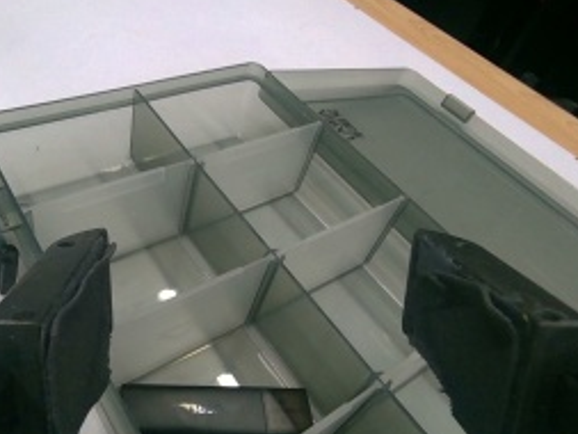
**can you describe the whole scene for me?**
an open, see-through grey organizer box sits on a white surface, with its compartments split up by thin walls and its lid folded out to the right. two black gripper fingers reach in from the left and right, and a dark rectangular item lies in a compartment near the bottom. a wood-coloured edge runs across the top right corner, with a dark area beyond it.

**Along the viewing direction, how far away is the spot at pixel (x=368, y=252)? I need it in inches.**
roughly 8.4 in

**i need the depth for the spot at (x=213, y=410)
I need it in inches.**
roughly 6.0 in

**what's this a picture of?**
it's a close view of a robot gripper's two black fingers over an open plastic box with lots of compartments.

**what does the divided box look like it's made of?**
it looks like it's made of see-through, smoky grey plastic.

